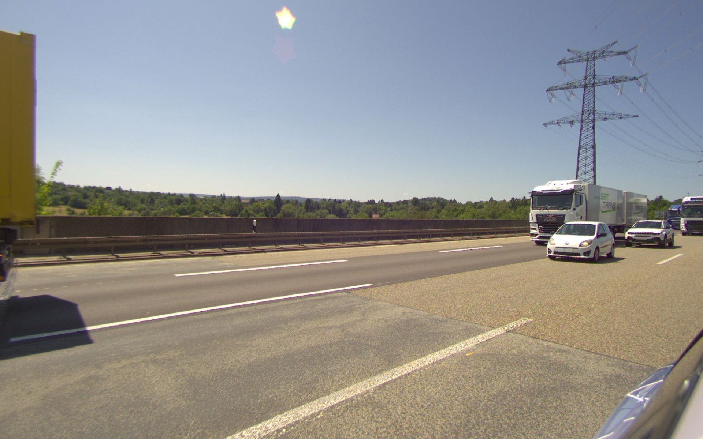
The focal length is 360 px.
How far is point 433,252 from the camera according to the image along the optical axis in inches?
645

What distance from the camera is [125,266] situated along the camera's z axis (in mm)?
10461

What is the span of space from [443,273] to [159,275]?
740 cm

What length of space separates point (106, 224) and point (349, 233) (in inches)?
430

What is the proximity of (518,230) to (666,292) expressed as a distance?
90.5ft

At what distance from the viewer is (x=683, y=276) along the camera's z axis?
9641 millimetres

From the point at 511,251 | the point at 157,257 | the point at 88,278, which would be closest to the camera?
the point at 88,278

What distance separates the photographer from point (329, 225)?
65.6 feet

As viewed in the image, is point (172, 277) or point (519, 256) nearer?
point (172, 277)

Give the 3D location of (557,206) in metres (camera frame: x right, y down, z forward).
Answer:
(11.97, -0.47, 20.65)

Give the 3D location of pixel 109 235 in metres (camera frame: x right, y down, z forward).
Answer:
(-8.65, 0.71, 13.24)

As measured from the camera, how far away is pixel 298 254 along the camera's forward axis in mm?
14545

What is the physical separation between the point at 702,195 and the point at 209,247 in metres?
47.5

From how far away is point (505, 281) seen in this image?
29.2 ft

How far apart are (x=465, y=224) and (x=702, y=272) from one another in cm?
1864

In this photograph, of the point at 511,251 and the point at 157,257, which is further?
the point at 511,251

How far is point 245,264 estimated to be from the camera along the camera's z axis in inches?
453

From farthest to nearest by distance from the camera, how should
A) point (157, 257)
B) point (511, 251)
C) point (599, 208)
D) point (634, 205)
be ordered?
1. point (634, 205)
2. point (599, 208)
3. point (511, 251)
4. point (157, 257)

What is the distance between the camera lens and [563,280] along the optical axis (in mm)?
9161

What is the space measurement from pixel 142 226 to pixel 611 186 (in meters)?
27.3

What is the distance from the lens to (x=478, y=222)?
99.6 ft

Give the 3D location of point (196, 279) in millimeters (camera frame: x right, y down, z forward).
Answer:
(-3528, 1445, 8516)

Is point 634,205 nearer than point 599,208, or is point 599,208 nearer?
point 599,208
